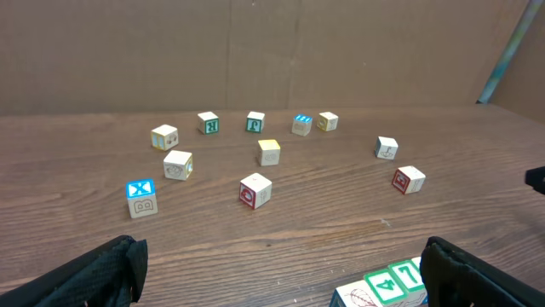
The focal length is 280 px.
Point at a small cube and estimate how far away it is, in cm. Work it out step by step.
Location: (256, 186)
Endpoints: (241, 180), (268, 199)
Size in pixels = √((268 − 241)² + (199 − 180)²) = 33 px
Real size ≈ 4.4 cm
Distance from the camera = focal length × real size / size in pixels = 280 × 4.4 / 33 = 37.3 cm
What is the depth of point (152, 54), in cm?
53.2
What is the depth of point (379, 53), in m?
0.689
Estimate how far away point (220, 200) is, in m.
0.364
